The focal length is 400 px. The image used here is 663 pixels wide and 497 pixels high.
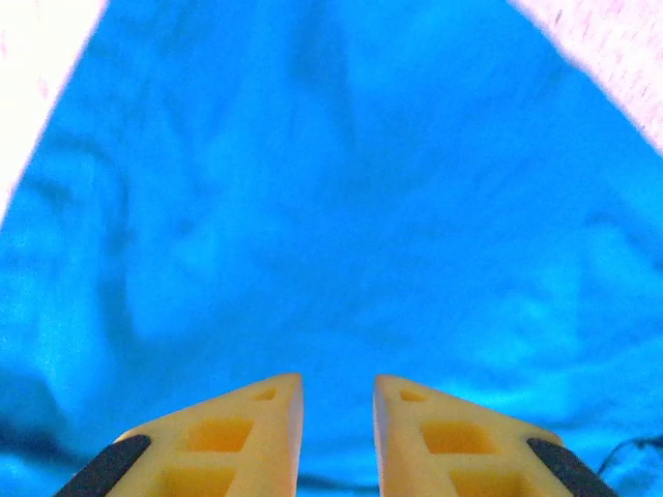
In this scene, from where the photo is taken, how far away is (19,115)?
0.120 m

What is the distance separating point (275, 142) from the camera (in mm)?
151

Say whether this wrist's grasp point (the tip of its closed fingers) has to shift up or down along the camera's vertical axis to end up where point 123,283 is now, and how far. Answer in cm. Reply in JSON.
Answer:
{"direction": "up", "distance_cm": 2.2}

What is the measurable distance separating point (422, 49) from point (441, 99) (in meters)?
0.023

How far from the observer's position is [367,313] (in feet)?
0.608

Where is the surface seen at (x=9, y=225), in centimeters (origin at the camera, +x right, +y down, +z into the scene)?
(-9.9, -0.7, 12.3)

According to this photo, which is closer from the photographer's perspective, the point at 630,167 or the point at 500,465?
the point at 500,465

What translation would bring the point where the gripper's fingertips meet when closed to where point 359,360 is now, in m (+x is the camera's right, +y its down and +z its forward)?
(0.012, 0.019, 0.096)

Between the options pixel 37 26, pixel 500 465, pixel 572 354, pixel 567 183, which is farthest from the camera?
pixel 572 354

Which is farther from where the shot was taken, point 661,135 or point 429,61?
point 661,135

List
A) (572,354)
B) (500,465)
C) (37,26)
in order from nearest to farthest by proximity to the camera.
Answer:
(500,465), (37,26), (572,354)

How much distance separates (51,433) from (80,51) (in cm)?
12.9

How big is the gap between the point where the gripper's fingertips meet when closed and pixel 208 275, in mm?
79

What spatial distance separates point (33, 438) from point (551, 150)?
0.258 metres

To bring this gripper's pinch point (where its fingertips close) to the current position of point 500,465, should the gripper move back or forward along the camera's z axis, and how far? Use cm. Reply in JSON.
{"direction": "back", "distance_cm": 3.7}

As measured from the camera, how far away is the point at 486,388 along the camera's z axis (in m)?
0.230

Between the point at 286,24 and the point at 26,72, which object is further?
the point at 286,24

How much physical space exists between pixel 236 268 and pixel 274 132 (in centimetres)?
5.4

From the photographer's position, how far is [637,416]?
0.307 metres

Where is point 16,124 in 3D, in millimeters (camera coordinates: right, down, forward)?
(-95, -37, 120)

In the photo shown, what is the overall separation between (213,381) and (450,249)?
0.124 meters

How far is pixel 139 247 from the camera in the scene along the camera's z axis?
5.51 inches

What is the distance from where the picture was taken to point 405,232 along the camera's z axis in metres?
0.185

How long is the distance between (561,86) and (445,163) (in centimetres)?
7.8

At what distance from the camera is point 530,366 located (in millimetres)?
242

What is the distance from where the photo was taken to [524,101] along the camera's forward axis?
195 mm

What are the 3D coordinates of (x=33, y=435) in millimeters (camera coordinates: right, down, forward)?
(-104, 65, 139)
